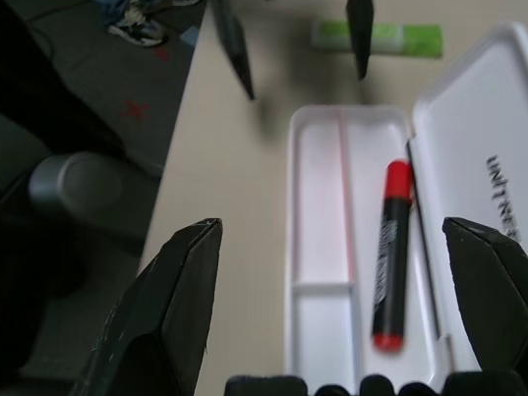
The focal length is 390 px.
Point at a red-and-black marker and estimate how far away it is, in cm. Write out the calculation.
Location: (388, 325)
Edge pixels: (379, 254), (406, 256)
Apparent size = √((406 − 379)² + (256 − 254)²) = 27 px
Actual size ≈ 1.6 cm
Distance from the camera = focal length × actual size ÷ apparent size = 390 × 1.6 ÷ 27 = 23.1 cm
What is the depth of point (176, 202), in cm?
27.2
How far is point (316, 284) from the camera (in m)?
0.230
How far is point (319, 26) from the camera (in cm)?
34.7
